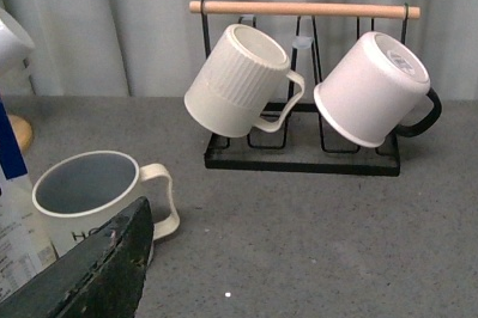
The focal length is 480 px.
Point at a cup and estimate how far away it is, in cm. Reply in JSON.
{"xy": [244, 69], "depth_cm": 46.9}
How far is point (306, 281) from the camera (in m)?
0.419
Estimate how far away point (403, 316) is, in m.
0.390
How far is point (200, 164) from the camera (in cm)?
56.4
